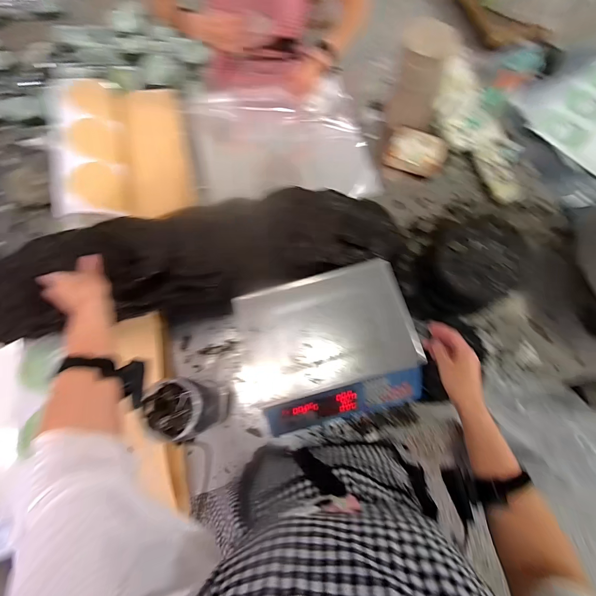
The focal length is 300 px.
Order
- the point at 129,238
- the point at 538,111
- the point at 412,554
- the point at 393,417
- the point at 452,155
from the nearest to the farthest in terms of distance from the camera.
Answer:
the point at 412,554, the point at 129,238, the point at 393,417, the point at 452,155, the point at 538,111

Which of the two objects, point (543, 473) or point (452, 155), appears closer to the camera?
point (452, 155)

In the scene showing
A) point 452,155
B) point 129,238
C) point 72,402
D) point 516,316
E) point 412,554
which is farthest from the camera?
point 452,155

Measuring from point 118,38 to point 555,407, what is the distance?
9.084ft

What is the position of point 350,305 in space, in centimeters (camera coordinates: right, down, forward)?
(11.2, 1.6, 63.3)

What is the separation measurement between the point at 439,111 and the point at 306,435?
112.6 centimetres

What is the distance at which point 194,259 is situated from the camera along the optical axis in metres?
0.614

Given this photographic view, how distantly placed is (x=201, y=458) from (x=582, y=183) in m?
1.557

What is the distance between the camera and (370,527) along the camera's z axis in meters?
0.285

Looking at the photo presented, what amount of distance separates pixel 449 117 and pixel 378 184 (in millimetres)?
368

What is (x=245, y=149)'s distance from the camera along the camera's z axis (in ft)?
3.305

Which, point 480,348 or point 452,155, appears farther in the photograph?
point 452,155

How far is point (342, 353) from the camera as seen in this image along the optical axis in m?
0.603

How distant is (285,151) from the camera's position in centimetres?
99.3

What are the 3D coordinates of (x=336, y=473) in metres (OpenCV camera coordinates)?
(0.059, 0.273, 0.463)

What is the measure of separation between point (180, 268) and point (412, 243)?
65.4 cm

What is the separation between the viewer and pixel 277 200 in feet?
2.293

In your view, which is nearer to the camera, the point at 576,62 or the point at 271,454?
the point at 271,454

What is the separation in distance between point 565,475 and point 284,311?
4.125 ft

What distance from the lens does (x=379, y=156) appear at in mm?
956

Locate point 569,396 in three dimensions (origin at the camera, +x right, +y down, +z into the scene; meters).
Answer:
(0.928, 0.337, 1.018)

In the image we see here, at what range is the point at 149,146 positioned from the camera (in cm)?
92.6

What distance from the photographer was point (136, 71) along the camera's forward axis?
5.296 ft
